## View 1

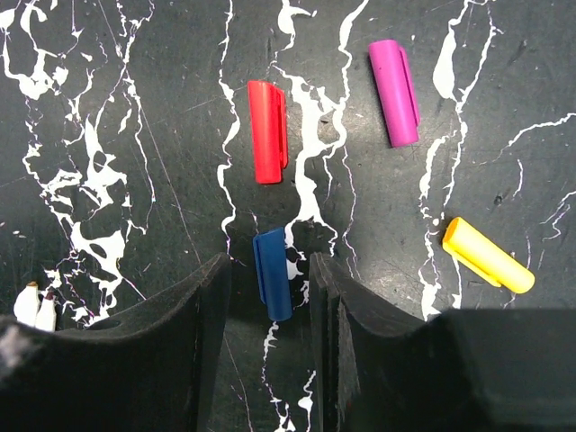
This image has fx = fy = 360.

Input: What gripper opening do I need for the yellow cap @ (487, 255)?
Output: 1.6 cm
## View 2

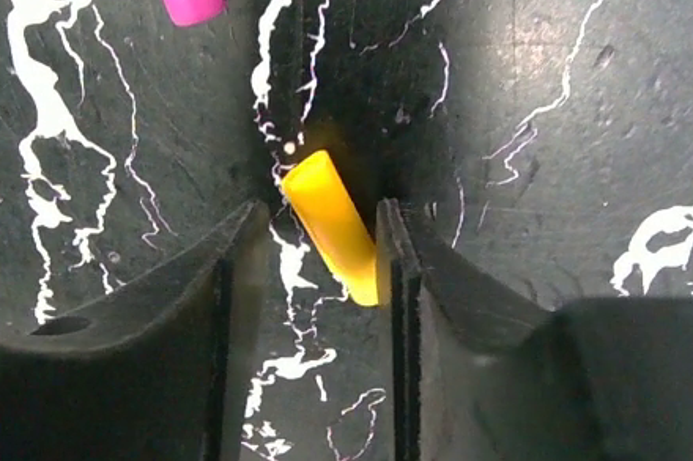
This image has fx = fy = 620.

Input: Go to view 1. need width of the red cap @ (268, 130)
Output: 1.5 cm
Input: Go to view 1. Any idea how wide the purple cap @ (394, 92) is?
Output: 1.5 cm
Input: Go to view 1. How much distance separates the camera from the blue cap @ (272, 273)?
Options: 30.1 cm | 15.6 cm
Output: 15.6 cm
